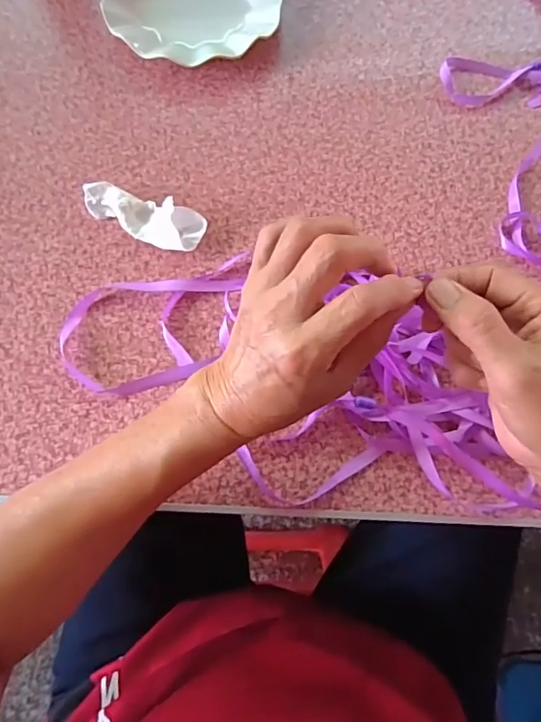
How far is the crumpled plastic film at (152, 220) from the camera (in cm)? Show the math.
Endpoints: (83, 189), (204, 236)
True span ≈ 11.4 cm
Span in pixels = √((204 − 83)² + (236 − 189)²) = 130 px
Focal length ≈ 500 px
Depth = focal length × true span / span in pixels = 500 × 11.4 / 130 = 43.8 cm
